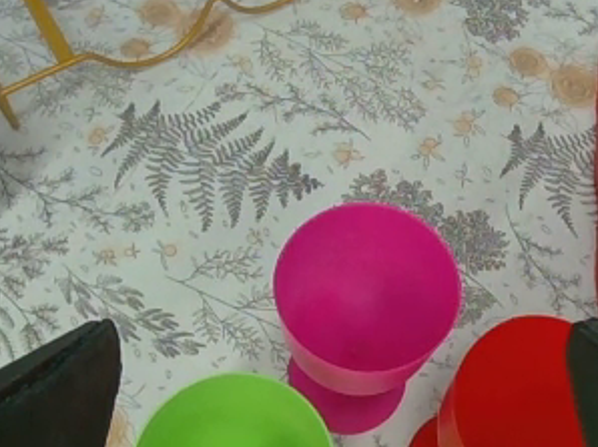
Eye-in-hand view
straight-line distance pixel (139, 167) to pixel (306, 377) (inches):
7.6
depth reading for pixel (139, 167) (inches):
22.4
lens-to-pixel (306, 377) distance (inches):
19.6
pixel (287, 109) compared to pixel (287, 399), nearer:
pixel (287, 399)
